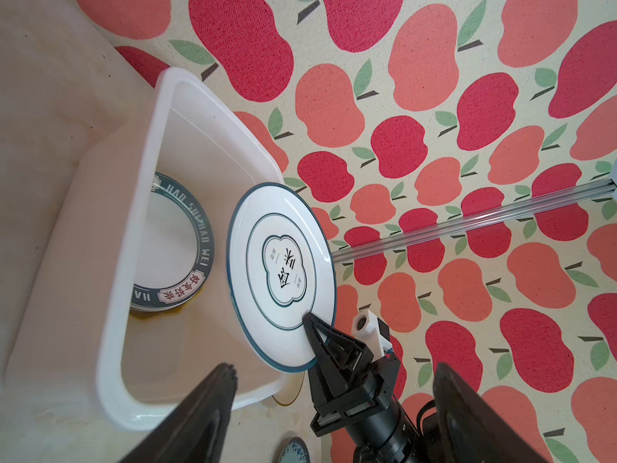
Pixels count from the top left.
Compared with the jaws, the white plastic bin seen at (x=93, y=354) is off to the left.
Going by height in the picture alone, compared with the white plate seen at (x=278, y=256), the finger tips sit lower.
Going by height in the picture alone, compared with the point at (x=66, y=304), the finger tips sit lower.
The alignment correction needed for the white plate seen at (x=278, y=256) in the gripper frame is 5.5 cm to the left and 6.1 cm down.
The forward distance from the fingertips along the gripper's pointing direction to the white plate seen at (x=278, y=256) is 17.1 cm.
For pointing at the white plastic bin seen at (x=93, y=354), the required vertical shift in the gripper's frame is down.
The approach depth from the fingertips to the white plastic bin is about 5.2 cm.
